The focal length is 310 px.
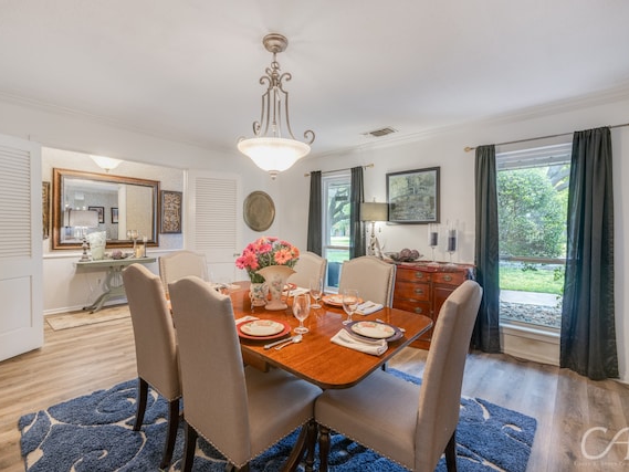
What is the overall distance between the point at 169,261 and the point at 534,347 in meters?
3.52

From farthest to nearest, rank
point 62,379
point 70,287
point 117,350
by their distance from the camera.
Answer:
point 70,287 > point 117,350 > point 62,379

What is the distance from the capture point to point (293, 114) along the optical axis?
10.3 feet

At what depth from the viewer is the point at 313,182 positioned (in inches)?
188

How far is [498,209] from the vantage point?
10.7 ft

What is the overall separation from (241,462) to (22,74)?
3122 mm

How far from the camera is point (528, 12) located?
1715mm

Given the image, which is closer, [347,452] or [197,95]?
[347,452]

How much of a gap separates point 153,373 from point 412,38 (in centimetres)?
249

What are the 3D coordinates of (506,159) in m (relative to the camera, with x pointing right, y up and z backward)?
(1.99, 0.79, -3.28)

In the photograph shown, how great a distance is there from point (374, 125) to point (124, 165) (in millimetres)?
4194

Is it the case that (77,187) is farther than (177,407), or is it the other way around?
(77,187)

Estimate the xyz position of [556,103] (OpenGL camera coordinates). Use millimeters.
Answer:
(2183, 1201, -2877)

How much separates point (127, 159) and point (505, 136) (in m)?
4.16

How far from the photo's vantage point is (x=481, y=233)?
3.26 m

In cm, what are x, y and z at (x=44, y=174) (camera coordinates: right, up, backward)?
(-387, 89, -428)

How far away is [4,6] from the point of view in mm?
1604

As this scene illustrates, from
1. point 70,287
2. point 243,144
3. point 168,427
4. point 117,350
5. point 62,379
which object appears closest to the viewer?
point 168,427

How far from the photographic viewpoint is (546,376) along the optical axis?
2.74 meters

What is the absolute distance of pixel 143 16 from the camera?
1.69m

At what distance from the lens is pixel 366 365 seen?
4.08ft

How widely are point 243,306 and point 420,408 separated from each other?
1.21 meters

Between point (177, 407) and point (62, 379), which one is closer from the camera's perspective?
point (177, 407)
